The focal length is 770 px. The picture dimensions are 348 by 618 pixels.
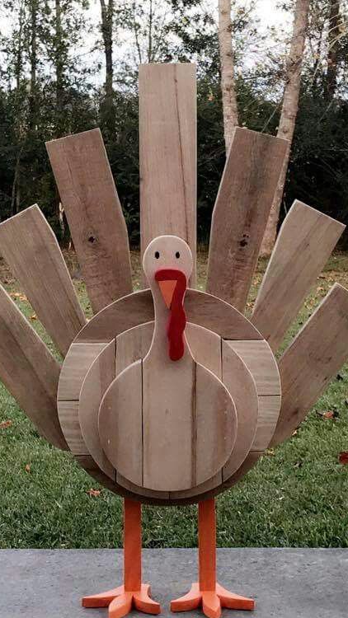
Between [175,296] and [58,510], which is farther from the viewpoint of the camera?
[58,510]

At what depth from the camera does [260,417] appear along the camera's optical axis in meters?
2.24

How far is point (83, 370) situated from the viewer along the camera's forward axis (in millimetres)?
2235

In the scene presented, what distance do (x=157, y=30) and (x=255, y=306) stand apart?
15229 millimetres

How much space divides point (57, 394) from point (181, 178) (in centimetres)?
74

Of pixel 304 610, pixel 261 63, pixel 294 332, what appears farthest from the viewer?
pixel 261 63

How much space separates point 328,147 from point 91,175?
14.5m

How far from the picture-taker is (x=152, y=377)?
2142 mm

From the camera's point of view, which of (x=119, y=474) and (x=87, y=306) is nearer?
(x=119, y=474)

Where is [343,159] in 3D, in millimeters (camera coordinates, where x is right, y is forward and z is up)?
(3558, 16285, 3142)

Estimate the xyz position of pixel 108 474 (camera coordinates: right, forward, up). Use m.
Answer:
(-0.19, 2.19, -0.47)

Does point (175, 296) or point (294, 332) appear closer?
point (175, 296)

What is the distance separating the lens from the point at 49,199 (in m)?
16.2

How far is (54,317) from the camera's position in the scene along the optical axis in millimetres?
2372

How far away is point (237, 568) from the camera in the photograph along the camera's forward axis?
279 centimetres

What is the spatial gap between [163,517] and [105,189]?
184 cm

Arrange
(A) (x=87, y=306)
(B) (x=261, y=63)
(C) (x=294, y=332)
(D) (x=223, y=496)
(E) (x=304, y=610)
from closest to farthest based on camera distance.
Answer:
(E) (x=304, y=610) < (D) (x=223, y=496) < (C) (x=294, y=332) < (A) (x=87, y=306) < (B) (x=261, y=63)

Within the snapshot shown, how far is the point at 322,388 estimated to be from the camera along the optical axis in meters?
2.41

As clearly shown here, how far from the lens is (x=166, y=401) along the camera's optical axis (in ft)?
7.04

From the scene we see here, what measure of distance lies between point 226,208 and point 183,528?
1.72m

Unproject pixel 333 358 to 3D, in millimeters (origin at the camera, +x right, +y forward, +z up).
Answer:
(496, 2406, -155)

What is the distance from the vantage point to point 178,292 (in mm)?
2081

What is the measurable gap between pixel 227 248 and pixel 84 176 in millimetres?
482
